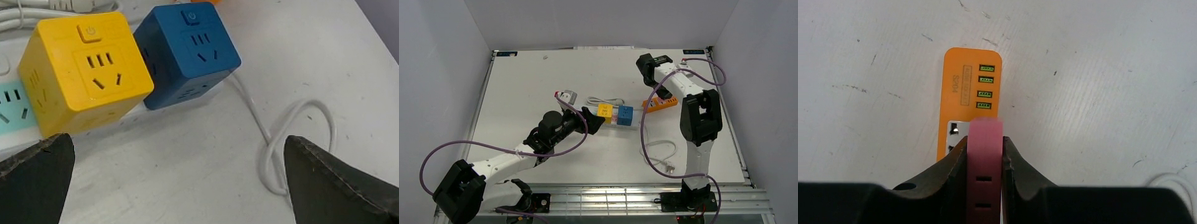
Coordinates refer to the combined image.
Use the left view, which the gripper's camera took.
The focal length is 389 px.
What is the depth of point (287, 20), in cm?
51.2
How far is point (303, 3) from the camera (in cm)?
55.0
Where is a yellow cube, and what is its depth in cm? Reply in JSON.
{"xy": [85, 72], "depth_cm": 22.4}
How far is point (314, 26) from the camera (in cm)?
54.0
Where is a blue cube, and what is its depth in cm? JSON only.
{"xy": [186, 52], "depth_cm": 27.2}
